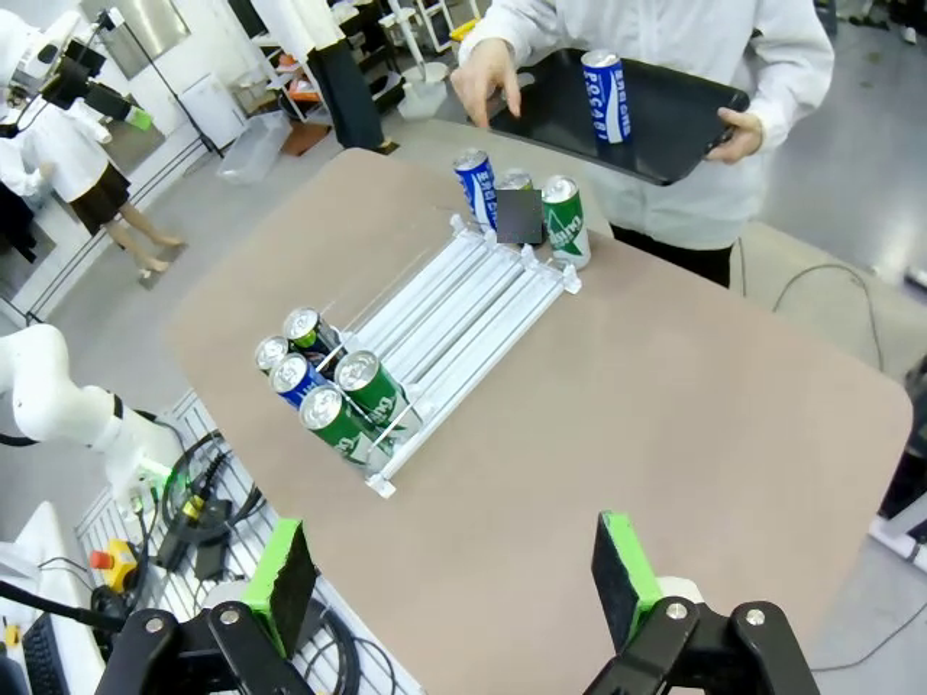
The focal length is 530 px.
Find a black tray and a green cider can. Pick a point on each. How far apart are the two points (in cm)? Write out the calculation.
Black tray: pixel (674, 104), depth ≈ 58.1 cm
Green cider can: pixel (565, 220), depth ≈ 63.8 cm
Gap in the image plane ≈ 20.6 cm
Depth gap = 63.8 - 58.1 = 5.7 cm
Distance = √(gap in the image plane² + depth gap²) = √(20.6² + 5.7²) = 21.4 cm
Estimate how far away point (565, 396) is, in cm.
61.4
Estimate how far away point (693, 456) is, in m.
0.524
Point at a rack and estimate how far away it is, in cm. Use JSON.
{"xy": [452, 322], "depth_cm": 72.4}
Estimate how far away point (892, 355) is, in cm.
132.8
